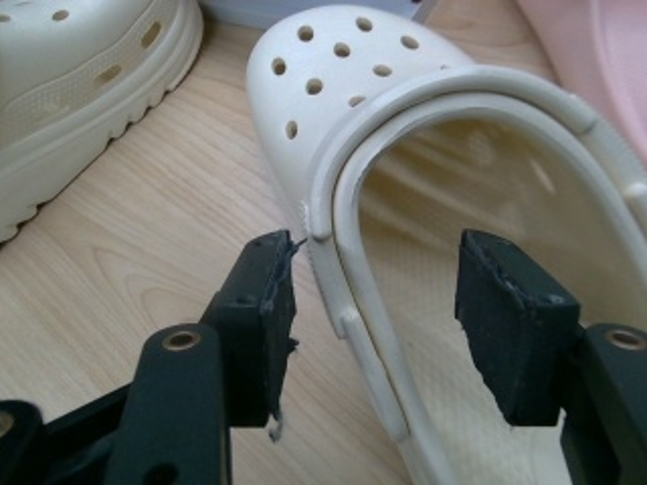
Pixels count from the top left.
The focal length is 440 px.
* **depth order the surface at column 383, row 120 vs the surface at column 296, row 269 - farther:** The surface at column 296, row 269
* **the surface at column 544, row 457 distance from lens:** 15.0 cm
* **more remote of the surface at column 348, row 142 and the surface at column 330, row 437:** The surface at column 330, row 437
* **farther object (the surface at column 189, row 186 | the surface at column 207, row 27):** The surface at column 207, row 27
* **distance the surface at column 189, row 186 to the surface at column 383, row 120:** 17.7 cm
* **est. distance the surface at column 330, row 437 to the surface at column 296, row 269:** 7.5 cm
